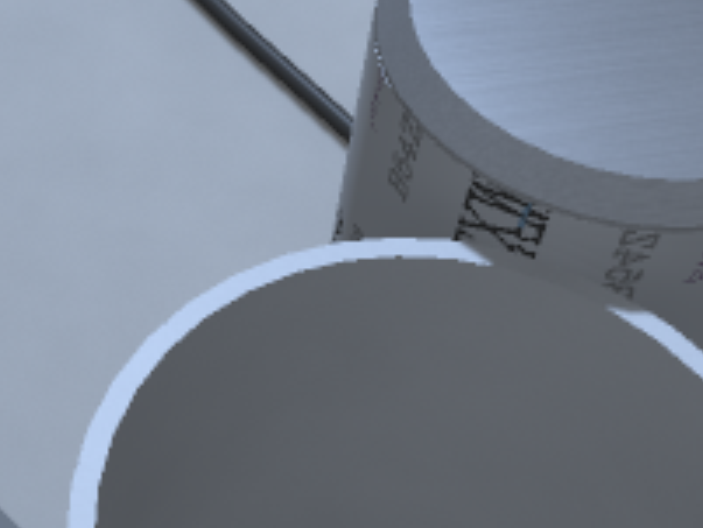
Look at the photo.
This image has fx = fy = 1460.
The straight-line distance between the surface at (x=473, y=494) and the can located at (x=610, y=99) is 0.069 m.
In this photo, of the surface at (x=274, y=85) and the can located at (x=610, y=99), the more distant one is the surface at (x=274, y=85).
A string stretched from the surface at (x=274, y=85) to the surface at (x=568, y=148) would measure 0.183 m.
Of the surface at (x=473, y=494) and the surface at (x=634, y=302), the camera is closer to the surface at (x=634, y=302).
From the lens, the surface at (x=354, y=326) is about 0.196 m away.
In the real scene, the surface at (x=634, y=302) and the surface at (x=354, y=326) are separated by 0.036 m, point to point.
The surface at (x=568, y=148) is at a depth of 0.182 m.
